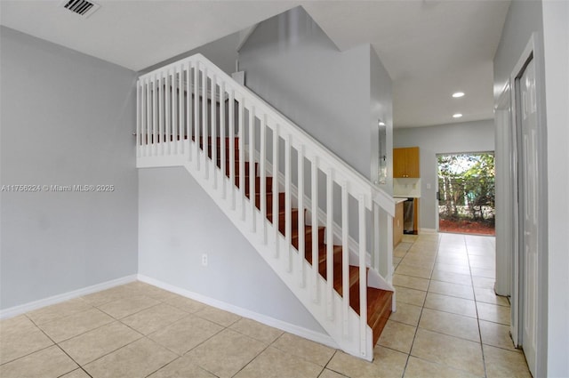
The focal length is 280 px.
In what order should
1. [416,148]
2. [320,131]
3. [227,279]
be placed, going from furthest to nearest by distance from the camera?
1. [416,148]
2. [320,131]
3. [227,279]

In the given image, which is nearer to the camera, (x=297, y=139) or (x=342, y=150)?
(x=297, y=139)

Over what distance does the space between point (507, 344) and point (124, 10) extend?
3.98 meters

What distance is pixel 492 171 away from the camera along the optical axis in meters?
6.53

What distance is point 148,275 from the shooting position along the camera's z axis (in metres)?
3.39

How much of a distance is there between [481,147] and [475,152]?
0.55ft

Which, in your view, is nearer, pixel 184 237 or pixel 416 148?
pixel 184 237

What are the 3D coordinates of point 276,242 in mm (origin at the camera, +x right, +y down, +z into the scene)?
(-62, 435, 2275)

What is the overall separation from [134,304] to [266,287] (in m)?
1.45

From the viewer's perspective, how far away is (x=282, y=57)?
3422mm

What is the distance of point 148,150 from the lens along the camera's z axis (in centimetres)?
334

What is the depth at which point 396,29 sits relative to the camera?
8.39ft

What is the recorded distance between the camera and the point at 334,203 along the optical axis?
3.03 meters

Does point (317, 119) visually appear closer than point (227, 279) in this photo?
No

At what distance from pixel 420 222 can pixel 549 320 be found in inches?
245

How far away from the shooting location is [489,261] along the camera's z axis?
4316 mm

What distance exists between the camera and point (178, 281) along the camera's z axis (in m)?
3.06

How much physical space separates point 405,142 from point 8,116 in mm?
7424

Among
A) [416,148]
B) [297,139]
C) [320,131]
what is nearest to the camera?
[297,139]

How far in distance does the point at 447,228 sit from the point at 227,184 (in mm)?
6461

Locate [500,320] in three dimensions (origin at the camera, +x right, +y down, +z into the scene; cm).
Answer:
(190, 116, 246)

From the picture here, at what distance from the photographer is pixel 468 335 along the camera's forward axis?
2.21 meters

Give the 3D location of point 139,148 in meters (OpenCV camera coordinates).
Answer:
(-1.81, -0.51, 3.48)
